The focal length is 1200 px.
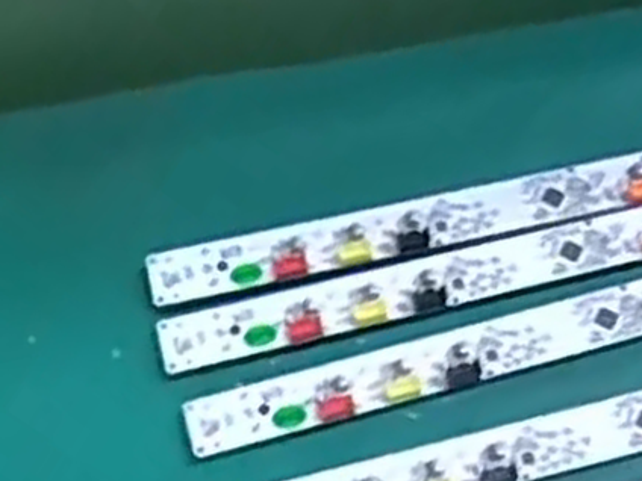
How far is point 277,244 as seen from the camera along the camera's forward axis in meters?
0.459

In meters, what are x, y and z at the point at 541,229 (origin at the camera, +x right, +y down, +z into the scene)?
(0.085, -0.004, 0.463)

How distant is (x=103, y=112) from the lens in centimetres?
51.4

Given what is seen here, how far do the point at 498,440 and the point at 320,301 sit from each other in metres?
0.084

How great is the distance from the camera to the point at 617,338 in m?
0.443

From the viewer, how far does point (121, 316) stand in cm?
45.8

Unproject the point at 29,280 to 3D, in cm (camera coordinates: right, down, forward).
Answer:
(-11.4, 1.6, 47.2)

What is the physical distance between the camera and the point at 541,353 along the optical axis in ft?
1.444

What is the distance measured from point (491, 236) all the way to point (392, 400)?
0.258 ft

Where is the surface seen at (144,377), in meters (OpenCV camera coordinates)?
(-0.065, 0.051, 0.446)

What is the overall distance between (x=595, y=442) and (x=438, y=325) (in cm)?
7.1

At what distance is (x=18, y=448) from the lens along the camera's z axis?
43.9cm

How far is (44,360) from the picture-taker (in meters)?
0.455

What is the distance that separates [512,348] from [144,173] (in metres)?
0.179

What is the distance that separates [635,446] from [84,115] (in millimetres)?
262

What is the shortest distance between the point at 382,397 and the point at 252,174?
144 mm

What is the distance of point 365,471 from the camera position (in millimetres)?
418

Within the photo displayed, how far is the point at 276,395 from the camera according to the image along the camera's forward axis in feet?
1.420
